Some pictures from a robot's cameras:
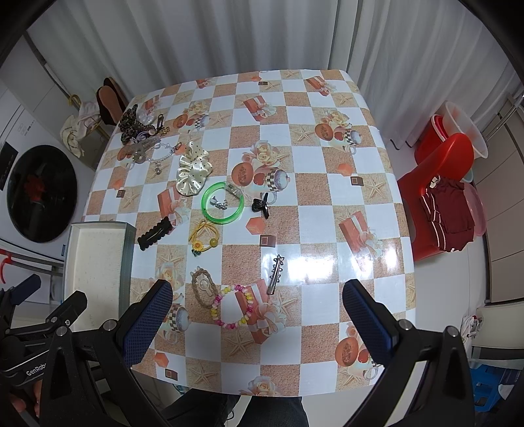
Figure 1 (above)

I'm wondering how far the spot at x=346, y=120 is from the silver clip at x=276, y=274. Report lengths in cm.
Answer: 37.7
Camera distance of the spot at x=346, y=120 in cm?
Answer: 39.2
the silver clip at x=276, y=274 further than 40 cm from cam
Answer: no
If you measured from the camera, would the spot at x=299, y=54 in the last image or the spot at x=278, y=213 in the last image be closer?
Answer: spot at x=278, y=213 in the last image
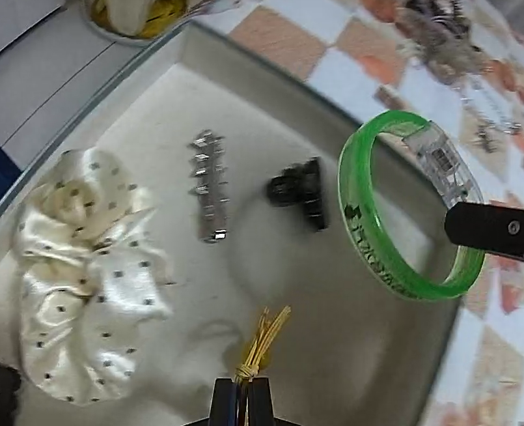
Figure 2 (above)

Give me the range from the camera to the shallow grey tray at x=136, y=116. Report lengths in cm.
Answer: 21.2
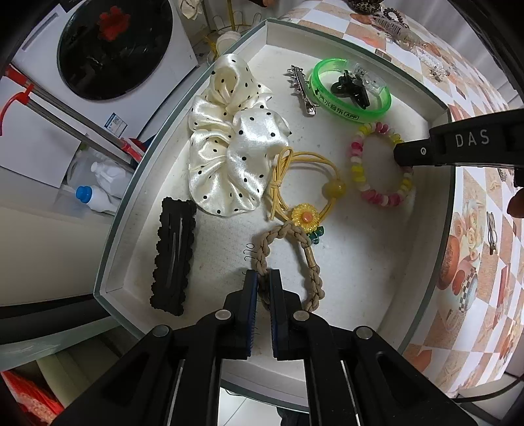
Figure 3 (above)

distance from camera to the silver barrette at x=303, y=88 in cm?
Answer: 13.8
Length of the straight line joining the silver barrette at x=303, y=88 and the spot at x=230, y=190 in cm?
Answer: 10.8
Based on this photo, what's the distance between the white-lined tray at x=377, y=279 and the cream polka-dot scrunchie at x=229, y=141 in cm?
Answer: 13.6
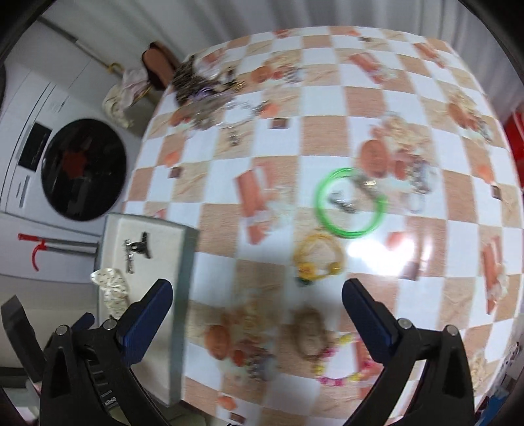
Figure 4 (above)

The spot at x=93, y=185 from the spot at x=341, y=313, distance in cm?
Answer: 106.0
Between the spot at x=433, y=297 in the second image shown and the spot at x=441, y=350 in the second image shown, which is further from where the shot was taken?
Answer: spot at x=441, y=350 in the second image shown
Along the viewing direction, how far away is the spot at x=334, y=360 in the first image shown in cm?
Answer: 25.4
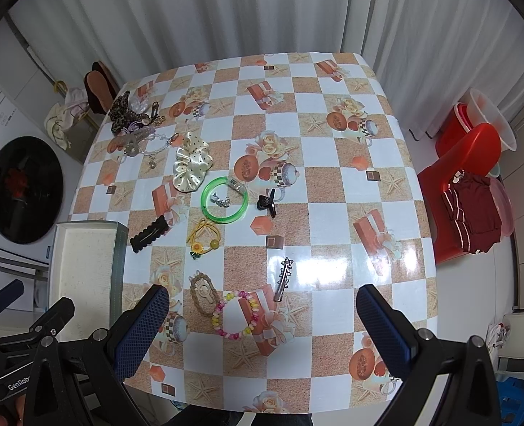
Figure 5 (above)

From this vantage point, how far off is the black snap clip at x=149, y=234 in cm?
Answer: 34.0
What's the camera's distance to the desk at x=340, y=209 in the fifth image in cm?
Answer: 33.3
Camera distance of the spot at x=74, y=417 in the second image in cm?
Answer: 14.3
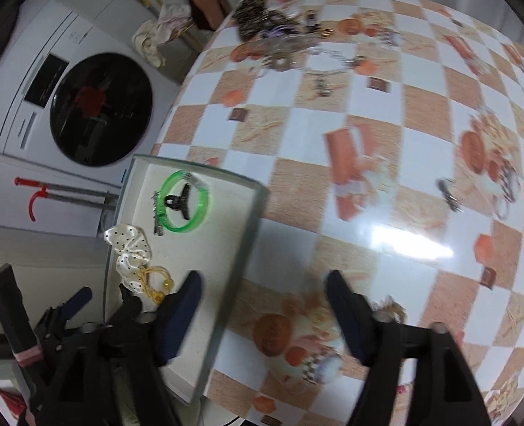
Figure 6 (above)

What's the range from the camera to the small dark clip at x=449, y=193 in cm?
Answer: 15.3
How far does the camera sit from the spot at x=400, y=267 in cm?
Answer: 16.5
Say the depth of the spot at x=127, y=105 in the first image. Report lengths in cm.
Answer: 79.3
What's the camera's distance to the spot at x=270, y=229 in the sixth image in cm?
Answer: 21.8
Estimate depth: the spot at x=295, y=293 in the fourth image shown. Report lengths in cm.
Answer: 20.7
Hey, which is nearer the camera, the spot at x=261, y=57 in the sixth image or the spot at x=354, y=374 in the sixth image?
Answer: spot at x=354, y=374 in the sixth image
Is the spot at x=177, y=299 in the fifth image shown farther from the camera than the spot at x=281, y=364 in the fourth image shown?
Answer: yes
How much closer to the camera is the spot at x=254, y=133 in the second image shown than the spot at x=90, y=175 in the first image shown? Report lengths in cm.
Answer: 67.3
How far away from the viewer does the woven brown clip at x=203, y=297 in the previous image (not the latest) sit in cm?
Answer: 30.1
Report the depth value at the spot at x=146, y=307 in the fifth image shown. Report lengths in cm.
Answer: 8.5
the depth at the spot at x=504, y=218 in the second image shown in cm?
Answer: 13.3
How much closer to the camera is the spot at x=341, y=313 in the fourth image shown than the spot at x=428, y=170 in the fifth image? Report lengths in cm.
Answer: 50.7
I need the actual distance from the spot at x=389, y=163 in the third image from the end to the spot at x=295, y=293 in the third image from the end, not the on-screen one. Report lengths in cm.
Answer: 18.8
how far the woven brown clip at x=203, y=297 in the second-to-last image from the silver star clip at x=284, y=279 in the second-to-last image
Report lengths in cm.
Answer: 12.1
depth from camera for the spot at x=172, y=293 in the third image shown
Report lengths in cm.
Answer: 12.4
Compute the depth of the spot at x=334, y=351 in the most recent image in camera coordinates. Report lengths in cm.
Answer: 17.4
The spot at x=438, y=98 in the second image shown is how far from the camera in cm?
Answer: 31.7
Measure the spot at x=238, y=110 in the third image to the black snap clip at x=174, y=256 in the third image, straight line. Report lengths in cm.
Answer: 10.5
